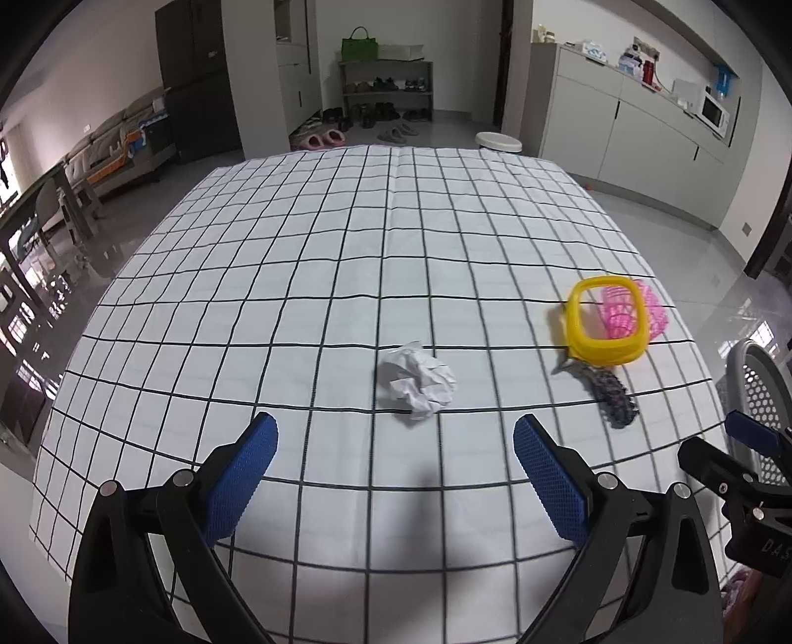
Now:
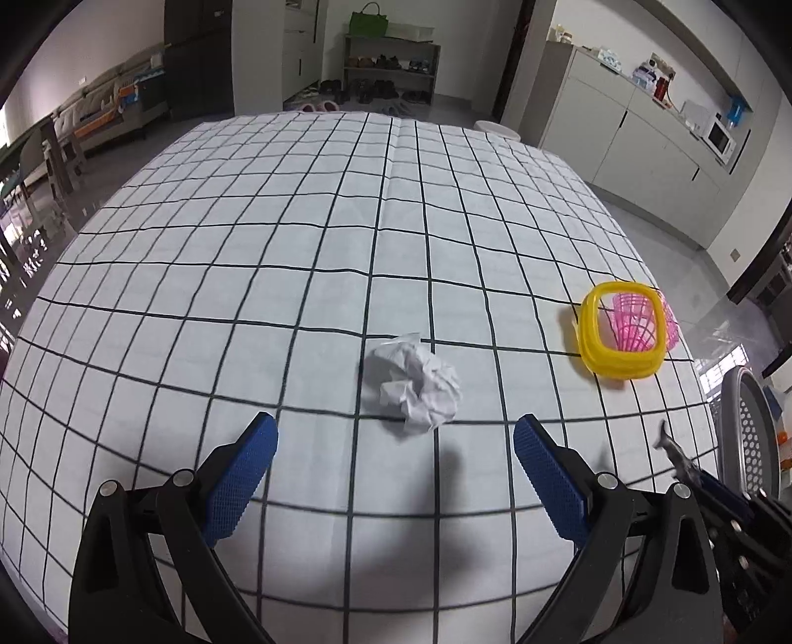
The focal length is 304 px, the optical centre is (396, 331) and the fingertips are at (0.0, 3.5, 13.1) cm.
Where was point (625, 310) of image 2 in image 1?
[611, 301]
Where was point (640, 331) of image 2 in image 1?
[625, 319]
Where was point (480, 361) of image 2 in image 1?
[476, 360]
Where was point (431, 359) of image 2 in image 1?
[428, 360]
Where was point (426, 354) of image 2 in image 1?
[424, 357]
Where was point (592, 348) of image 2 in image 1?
[578, 339]
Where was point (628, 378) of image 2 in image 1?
[619, 363]
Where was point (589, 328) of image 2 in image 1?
[573, 322]
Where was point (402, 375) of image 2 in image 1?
[406, 375]
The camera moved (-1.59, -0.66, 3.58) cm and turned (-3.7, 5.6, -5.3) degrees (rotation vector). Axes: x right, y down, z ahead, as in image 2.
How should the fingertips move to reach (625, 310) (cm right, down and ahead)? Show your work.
Same point in image 1: (611, 301)
Lens distortion: too large to triangulate
Estimated depth ≈ 18.8 cm
Right of the camera ≈ 17.9 cm
Down from the camera ≈ -1.7 cm
From the fingertips = (right, down, depth) − fingertips = (17.9, -1.7, 18.8) − (0.0, 3.5, 13.1) = (17.9, -5.2, 5.7) cm
Between the fingers? no
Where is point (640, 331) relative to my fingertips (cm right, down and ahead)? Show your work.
Same point in image 1: (625, 319)
Lens distortion: too large to triangulate
Estimated depth ≈ 17.1 cm
Right of the camera ≈ 18.1 cm
Down from the camera ≈ 0.0 cm
From the fingertips = (right, down, depth) − fingertips = (18.1, 0.0, 17.1) − (0.0, 3.5, 13.1) = (18.1, -3.5, 4.0) cm
Between the fingers? no
